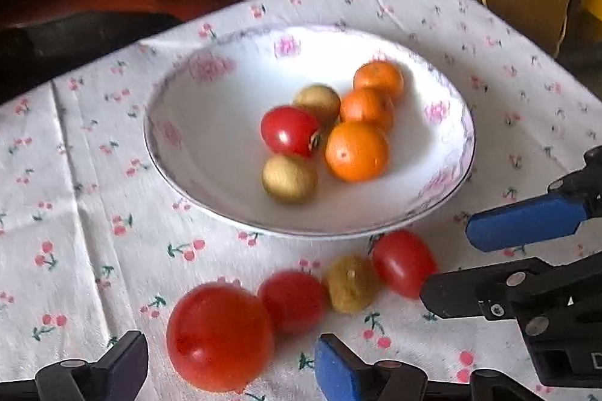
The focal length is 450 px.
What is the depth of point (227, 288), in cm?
17.2
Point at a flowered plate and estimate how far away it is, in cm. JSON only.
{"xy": [203, 115], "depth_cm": 26.8}
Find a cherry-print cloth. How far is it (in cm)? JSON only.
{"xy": [35, 238], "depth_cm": 24.0}
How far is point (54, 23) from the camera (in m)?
0.361
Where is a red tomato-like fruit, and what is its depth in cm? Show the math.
Location: (220, 328)
Opposite edges: (220, 283), (220, 392)
Apparent size = 392 - 283 = 109 px
Physical size ≈ 4.2 cm
Distance from the camera = focal length * physical size / apparent size = 450 * 4.2 / 109 = 17.3 cm
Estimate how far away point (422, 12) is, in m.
0.347
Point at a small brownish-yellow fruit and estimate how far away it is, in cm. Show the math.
Location: (290, 178)
Opposite edges: (261, 175), (316, 182)
Apparent size = sqrt((316 - 261)^2 + (182 - 175)^2) = 55 px
Physical size ≈ 2.7 cm
Distance from the camera = focal length * physical size / apparent size = 450 * 2.7 / 55 = 22.1 cm
